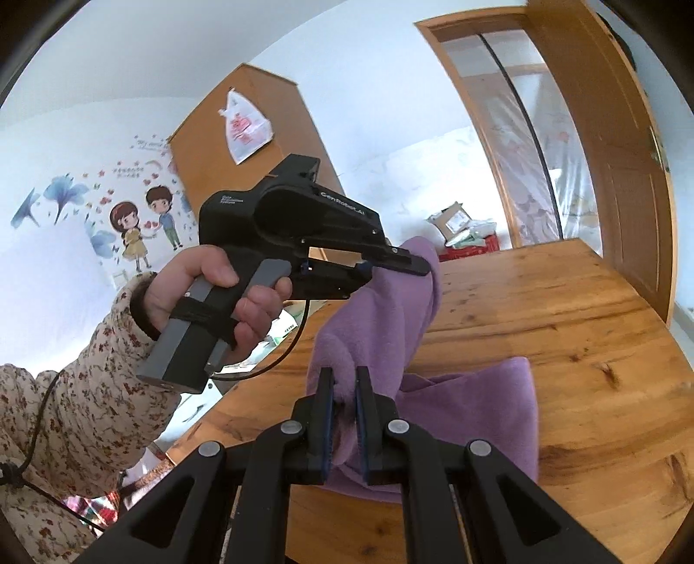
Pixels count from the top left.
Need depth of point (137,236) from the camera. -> Around 119.6 cm.
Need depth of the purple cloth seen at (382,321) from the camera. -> Around 17.0 cm.
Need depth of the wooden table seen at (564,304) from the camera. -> Around 32.2 cm.
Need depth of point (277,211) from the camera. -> Around 16.6 cm.
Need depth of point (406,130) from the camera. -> Around 135.9 cm.
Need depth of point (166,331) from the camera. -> Around 13.1 cm.
